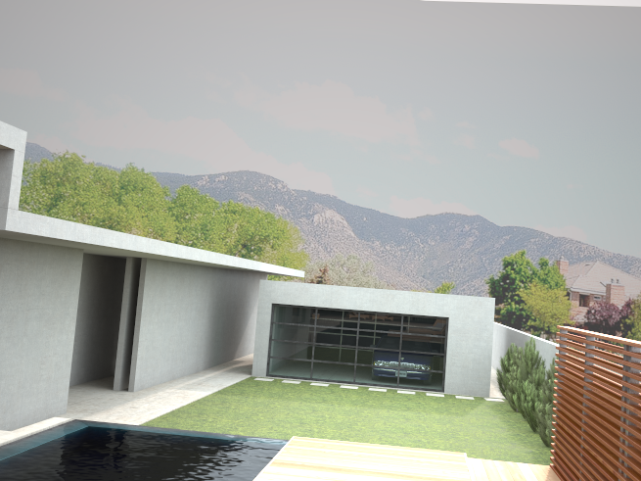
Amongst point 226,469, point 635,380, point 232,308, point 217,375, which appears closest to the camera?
point 635,380

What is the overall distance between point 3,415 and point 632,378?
9864 millimetres

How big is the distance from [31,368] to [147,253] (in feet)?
8.80

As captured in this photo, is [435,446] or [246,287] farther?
[246,287]

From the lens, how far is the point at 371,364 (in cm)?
2502

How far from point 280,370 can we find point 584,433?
16900 millimetres

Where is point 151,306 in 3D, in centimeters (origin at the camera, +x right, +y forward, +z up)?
(-393, 2025, -152)

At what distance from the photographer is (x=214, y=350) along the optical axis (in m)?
27.0

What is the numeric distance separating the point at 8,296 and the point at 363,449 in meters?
6.42

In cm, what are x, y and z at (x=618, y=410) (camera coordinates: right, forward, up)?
(255, 742, -145)

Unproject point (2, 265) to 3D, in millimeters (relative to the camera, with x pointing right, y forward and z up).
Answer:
(-4716, 12943, -374)

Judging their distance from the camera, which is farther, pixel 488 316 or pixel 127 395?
pixel 488 316

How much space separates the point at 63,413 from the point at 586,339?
1006 cm

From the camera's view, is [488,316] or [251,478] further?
[488,316]

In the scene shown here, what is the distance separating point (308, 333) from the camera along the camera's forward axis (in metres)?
25.3

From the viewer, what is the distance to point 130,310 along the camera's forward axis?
1990 centimetres

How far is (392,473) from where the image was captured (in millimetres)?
8543

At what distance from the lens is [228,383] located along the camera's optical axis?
22.7 m

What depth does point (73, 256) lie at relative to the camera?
15.5 metres

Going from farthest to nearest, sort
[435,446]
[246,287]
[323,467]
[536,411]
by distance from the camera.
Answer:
[246,287]
[536,411]
[435,446]
[323,467]

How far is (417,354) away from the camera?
24.9m

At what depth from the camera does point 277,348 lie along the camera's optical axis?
25356 millimetres

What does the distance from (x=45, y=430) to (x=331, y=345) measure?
14.9 m
